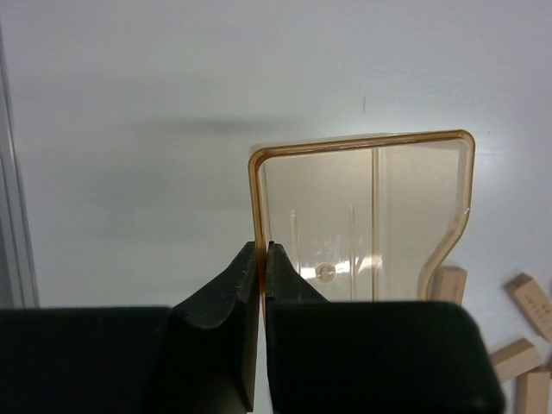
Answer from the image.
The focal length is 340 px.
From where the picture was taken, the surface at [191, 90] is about 12 inches away.
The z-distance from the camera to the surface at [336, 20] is 12 inches.
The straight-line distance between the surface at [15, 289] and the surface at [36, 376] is 17 inches.
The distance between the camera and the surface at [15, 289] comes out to 14 inches.
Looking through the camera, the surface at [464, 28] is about 12 inches away.
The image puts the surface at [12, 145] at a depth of 13 inches.
